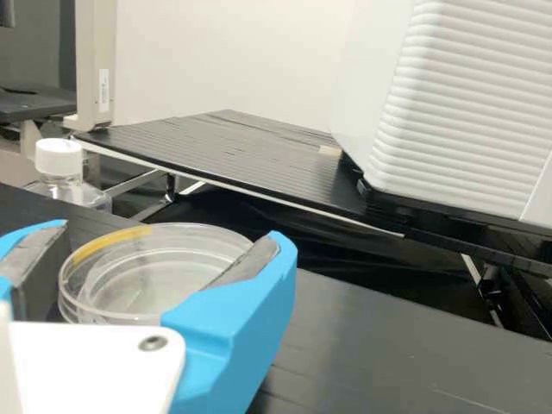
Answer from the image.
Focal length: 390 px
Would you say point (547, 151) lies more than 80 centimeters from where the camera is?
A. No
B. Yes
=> A
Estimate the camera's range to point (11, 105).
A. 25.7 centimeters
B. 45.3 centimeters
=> B
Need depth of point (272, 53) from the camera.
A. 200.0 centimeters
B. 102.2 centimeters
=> B
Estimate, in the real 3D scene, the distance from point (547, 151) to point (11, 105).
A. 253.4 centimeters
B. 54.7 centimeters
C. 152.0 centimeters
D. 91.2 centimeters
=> B
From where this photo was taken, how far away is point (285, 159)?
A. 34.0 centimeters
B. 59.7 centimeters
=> B
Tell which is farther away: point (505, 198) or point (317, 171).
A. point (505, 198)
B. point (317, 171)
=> B
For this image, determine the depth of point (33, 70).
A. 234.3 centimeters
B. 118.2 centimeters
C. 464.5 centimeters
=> B
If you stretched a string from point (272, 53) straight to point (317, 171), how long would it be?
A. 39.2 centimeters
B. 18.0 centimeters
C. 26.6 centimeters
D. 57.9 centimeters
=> D
